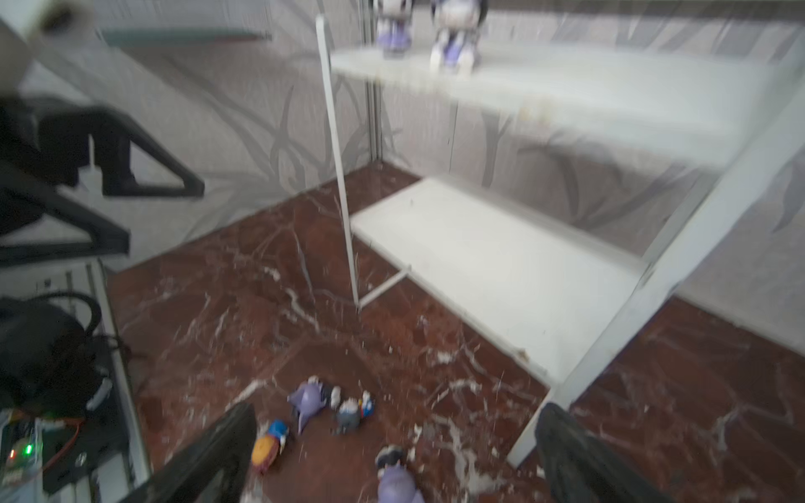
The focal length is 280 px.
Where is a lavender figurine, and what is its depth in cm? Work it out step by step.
Position in the image: (314, 395)
Edges: (300, 385), (319, 411)
Apparent span = √((319 − 300)² + (411 − 385)²) = 32 px
Actual span ≈ 3.7 cm
Depth = focal length × actual span ÷ apparent span = 280 × 3.7 ÷ 32 = 32.4 cm
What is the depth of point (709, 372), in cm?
38.5
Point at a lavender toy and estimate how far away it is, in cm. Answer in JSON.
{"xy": [459, 16], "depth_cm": 17.5}
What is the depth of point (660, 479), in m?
0.304
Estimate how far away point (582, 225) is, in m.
0.587
